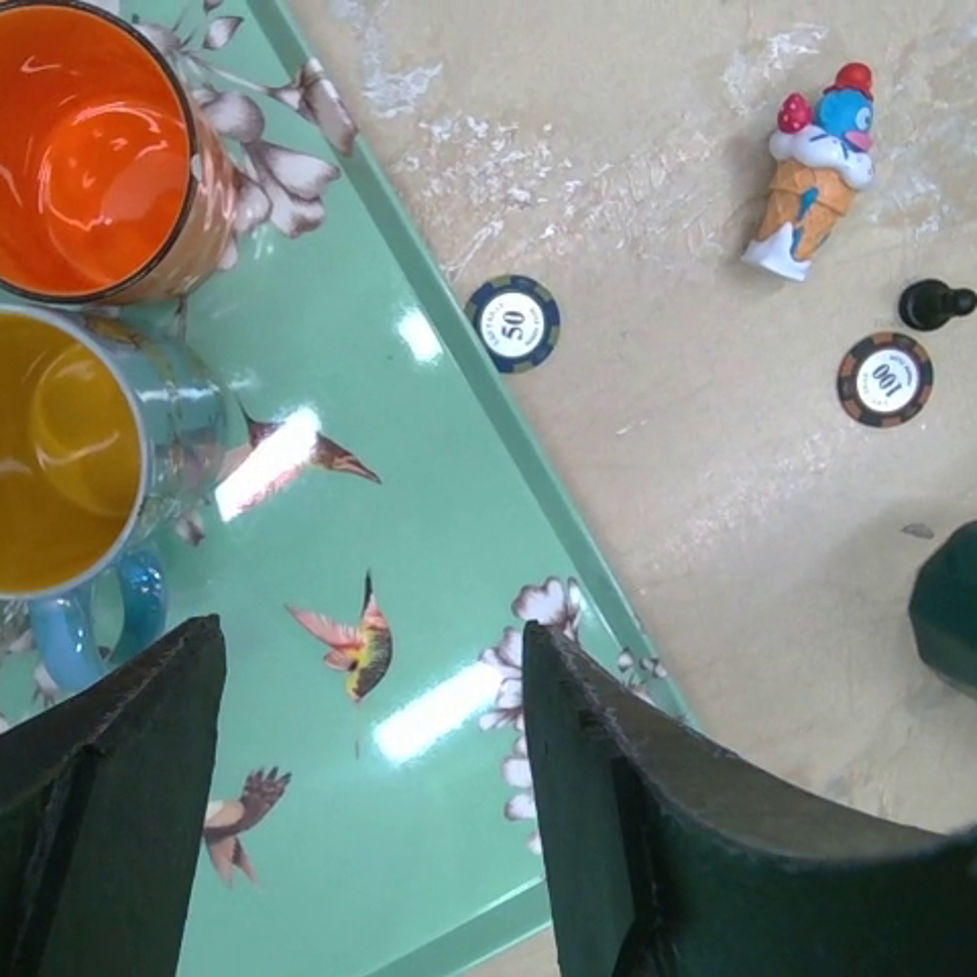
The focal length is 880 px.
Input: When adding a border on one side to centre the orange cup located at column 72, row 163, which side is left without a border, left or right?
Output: right
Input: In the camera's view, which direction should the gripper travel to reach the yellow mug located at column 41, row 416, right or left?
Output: left
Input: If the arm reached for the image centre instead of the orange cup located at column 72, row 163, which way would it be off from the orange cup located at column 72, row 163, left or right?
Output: right
